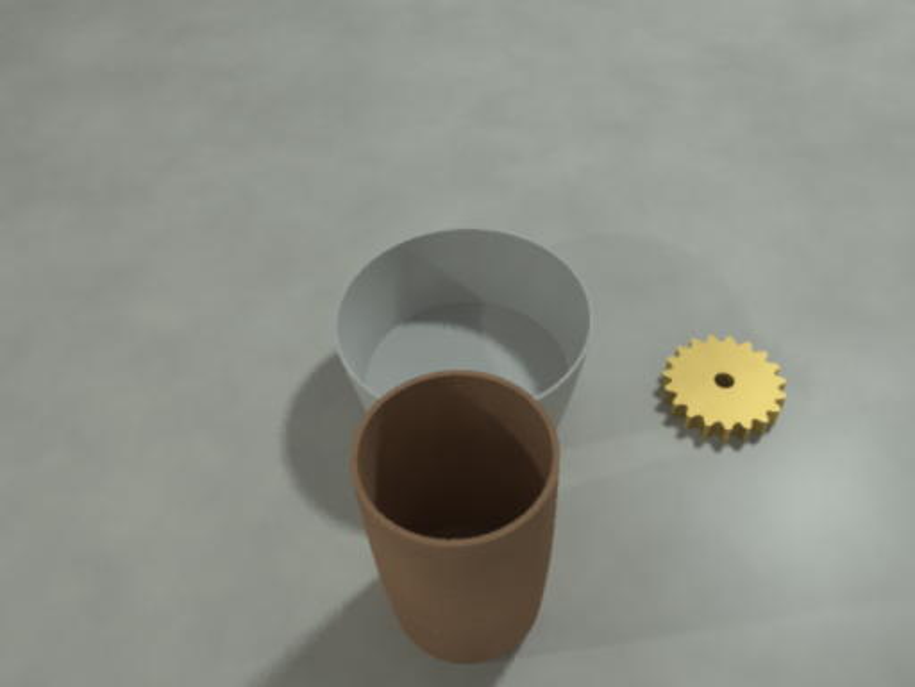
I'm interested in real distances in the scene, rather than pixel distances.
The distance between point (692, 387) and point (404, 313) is 5.4 in.
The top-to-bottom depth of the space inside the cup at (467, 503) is 3.5 in.
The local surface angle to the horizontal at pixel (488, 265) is 81 degrees.
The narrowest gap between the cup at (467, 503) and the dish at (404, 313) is 0.7 in.
